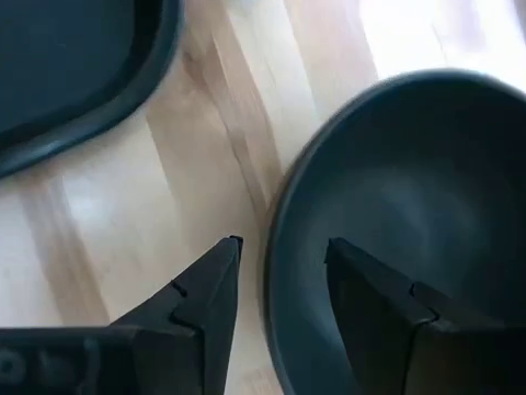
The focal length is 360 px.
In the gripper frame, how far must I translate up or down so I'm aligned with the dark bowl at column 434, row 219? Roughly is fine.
Down 0.02 m
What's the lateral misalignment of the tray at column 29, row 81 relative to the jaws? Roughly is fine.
Left 0.11 m
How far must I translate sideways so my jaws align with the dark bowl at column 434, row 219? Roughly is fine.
Right 0.08 m
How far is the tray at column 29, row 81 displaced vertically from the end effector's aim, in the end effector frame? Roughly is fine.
Up 0.05 m
